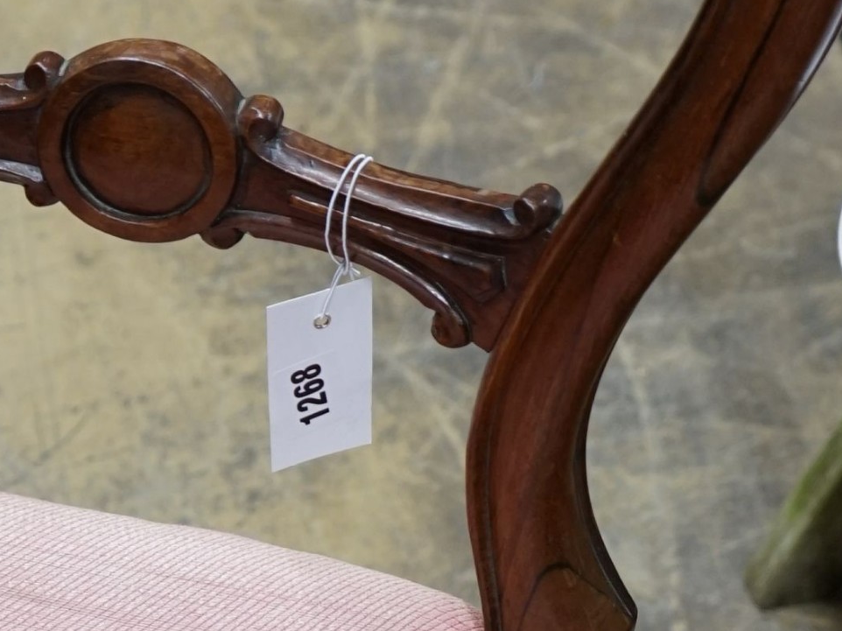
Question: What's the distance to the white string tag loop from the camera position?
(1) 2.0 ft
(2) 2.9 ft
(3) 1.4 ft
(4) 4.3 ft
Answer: 4

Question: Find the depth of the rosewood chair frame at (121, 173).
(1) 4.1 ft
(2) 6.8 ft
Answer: 1

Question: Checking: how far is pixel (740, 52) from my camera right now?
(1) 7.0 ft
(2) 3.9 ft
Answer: 2

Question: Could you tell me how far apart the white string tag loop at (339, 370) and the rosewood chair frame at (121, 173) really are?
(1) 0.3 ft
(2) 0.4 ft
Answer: 1

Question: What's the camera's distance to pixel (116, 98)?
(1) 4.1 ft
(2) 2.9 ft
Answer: 1

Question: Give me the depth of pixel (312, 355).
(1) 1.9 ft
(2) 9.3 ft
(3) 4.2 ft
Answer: 3

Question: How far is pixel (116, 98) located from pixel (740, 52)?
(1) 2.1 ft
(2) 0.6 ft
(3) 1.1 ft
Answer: 2

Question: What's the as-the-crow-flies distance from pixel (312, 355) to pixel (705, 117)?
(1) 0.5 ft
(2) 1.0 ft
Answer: 1

